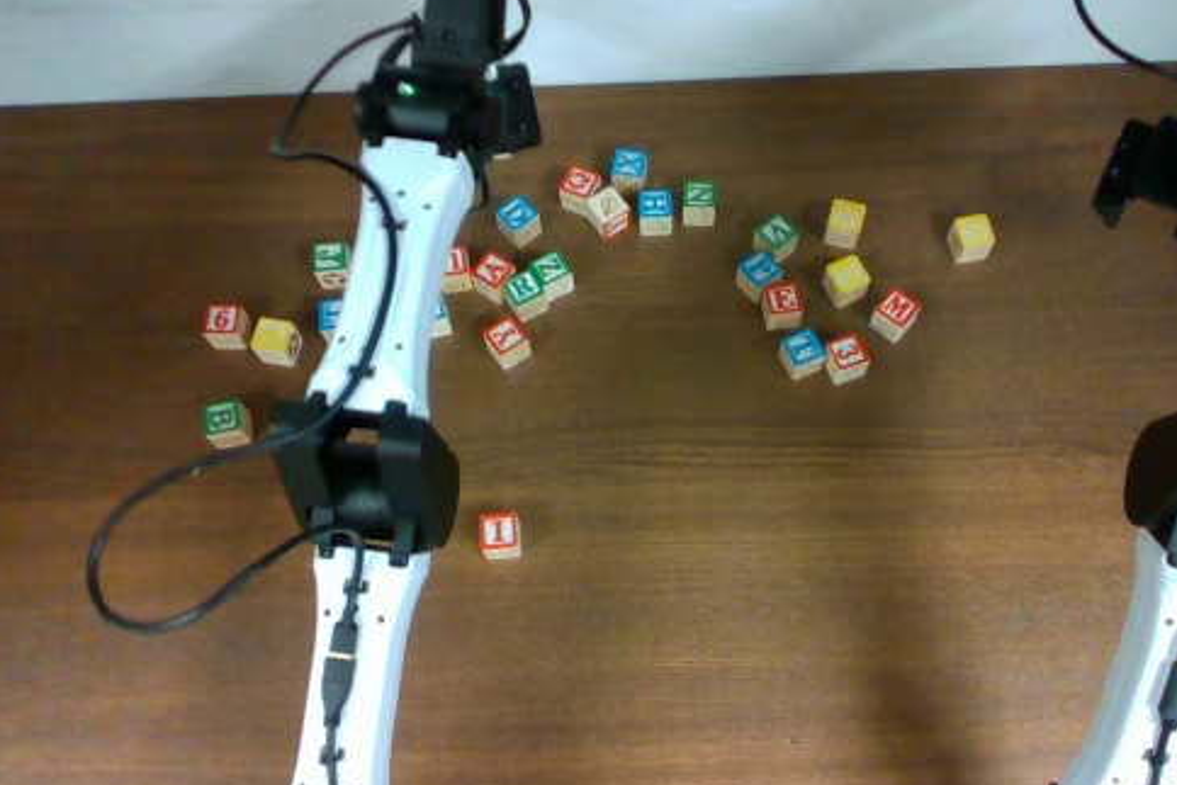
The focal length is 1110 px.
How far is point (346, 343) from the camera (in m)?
0.654
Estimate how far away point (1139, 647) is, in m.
0.654
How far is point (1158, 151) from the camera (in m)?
0.766
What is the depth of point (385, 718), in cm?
70.6
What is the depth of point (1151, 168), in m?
0.763
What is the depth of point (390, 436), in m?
0.634
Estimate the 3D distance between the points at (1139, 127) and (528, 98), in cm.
45.5
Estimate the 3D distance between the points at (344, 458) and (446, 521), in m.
0.075
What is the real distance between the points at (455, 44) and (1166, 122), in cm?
49.2
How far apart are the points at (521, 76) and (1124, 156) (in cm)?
45.3
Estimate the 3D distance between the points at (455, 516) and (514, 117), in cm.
33.6
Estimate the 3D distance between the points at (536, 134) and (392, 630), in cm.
41.0
